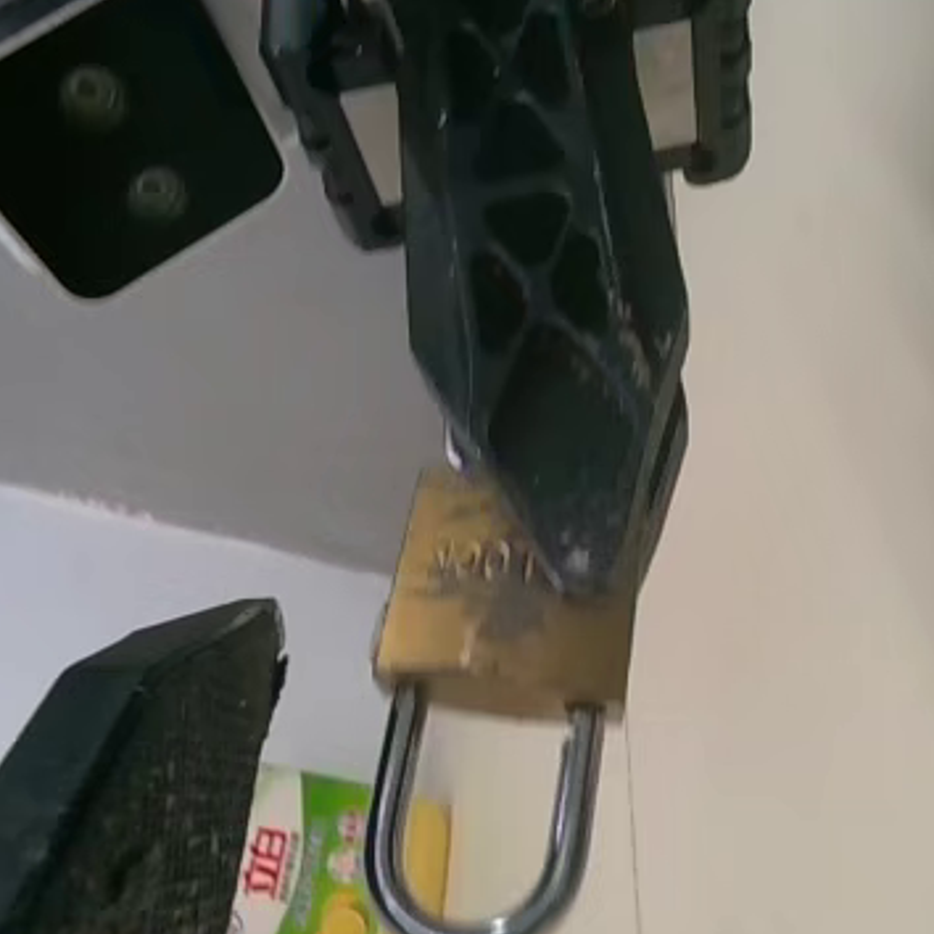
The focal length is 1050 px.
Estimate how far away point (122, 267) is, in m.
0.156
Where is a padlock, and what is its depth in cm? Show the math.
Location: (478, 634)
Endpoints: (393, 702), (599, 750)
Span in pixels = sqrt((599 - 393)^2 + (750 - 702)^2) = 212 px
True span ≈ 2.0 cm
Distance = focal length * true span / span in pixels = 1050 * 2.0 / 212 = 9.9 cm
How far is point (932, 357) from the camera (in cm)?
28.8
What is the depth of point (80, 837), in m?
0.061
